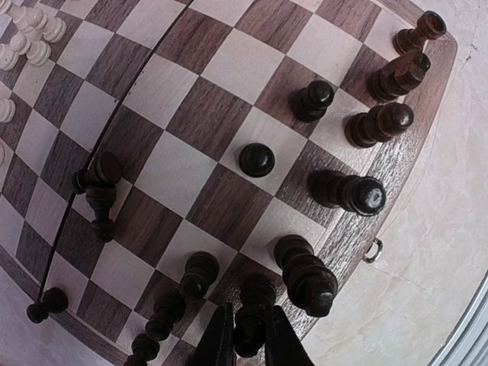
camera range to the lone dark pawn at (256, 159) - 4 inches
